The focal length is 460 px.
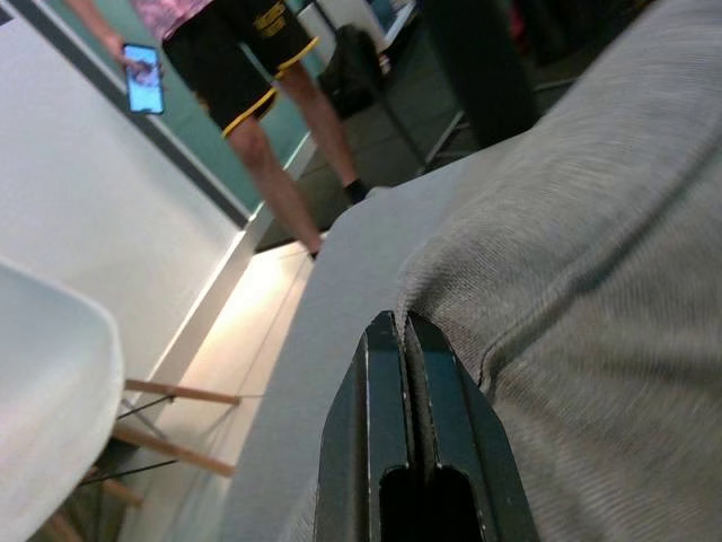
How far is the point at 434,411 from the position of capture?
71 millimetres

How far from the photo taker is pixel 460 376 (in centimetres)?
7.9

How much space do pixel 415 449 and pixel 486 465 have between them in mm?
10

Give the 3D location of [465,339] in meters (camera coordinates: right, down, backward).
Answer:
(0.024, 0.016, -0.101)

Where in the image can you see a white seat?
(46,394)

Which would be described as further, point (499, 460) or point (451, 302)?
point (451, 302)

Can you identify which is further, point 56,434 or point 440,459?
point 56,434

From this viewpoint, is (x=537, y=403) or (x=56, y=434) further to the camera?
(x=56, y=434)

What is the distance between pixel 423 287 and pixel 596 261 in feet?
0.15

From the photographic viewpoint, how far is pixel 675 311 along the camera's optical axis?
0.358 feet

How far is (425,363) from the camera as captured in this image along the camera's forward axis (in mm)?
79

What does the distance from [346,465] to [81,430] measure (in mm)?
845

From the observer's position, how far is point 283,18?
108.0 centimetres

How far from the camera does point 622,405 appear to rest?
101mm

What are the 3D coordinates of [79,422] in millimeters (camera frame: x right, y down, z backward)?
(-462, 259, -760)

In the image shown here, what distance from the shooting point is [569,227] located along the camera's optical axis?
4.23 inches

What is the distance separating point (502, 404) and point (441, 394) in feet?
0.13

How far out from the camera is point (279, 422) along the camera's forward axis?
1.689 ft
